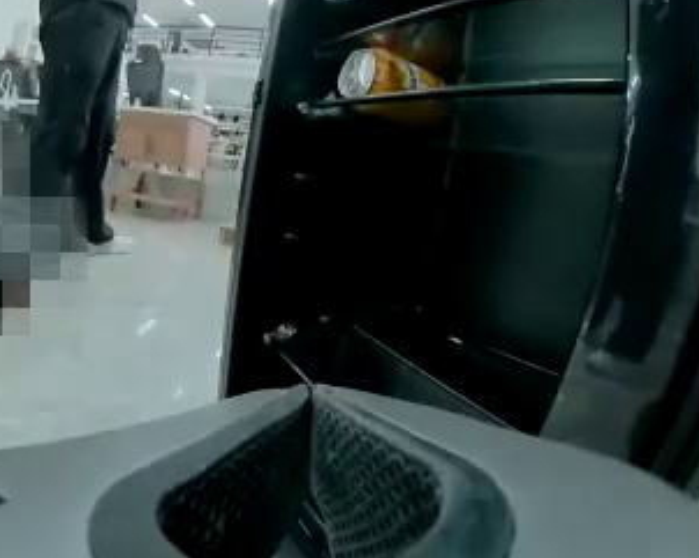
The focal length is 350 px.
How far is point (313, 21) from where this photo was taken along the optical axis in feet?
1.02

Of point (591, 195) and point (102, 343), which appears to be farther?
point (102, 343)

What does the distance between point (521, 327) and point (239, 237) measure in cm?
37.7

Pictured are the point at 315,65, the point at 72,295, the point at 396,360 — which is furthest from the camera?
the point at 72,295

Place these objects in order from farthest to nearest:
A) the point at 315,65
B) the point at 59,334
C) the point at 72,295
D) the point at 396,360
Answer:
the point at 72,295 → the point at 59,334 → the point at 396,360 → the point at 315,65

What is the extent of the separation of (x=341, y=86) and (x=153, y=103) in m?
3.12

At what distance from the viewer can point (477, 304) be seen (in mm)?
495

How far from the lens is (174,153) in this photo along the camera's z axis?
2.03 meters

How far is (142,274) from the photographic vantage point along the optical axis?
1196 millimetres

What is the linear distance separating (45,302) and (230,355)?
0.83m

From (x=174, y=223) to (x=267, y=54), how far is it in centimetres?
221.2

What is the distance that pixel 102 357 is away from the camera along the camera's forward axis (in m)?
0.67

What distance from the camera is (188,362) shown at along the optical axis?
0.76m

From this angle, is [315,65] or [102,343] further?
[102,343]

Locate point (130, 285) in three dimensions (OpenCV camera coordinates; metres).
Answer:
(-0.745, 0.045, 1.071)

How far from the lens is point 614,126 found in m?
0.33

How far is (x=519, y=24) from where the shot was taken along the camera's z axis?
1.249 feet

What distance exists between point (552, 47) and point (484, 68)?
9.9 cm

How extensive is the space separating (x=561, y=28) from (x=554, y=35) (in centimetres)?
1.3

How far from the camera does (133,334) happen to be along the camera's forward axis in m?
0.80

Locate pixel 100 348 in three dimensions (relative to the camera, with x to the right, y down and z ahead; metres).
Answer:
(-0.568, 0.180, 0.700)

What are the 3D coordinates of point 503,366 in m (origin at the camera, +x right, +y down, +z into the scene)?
(0.199, 0.118, 0.442)

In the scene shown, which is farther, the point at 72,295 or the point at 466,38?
the point at 72,295
